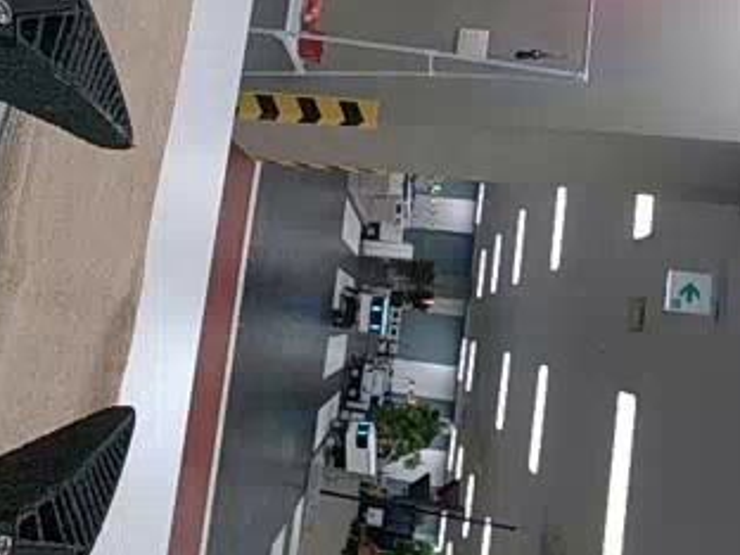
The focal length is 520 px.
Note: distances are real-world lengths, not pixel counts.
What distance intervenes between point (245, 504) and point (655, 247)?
3.535 metres

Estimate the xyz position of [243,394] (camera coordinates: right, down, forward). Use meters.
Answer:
(-0.867, 0.798, 3.455)

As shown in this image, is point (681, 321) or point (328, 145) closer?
point (328, 145)

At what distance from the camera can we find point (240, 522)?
3.712 metres

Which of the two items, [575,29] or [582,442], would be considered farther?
[582,442]

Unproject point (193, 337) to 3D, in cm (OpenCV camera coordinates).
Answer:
(-20.3, 6.9, 57.9)

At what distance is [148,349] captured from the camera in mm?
482

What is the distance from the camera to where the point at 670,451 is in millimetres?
3262

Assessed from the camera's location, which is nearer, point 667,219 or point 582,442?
point 667,219

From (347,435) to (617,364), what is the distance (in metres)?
4.153

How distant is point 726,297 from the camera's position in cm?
288.7

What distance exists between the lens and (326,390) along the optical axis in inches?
276.07

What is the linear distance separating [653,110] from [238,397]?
2759 millimetres

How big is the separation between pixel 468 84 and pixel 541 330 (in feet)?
16.745

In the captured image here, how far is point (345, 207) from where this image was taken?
6.881m

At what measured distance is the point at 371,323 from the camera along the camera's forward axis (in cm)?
722.9

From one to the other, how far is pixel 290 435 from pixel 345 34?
3.978 m

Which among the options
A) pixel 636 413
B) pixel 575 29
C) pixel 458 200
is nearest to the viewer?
pixel 575 29

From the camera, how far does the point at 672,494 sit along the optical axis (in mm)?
3180

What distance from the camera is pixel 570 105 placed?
2.117 meters

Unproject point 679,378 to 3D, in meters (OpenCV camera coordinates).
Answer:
(1.892, 0.619, 3.267)

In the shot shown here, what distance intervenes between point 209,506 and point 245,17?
3.103 m

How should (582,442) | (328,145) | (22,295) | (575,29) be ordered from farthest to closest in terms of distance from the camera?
(582,442) > (328,145) > (575,29) > (22,295)
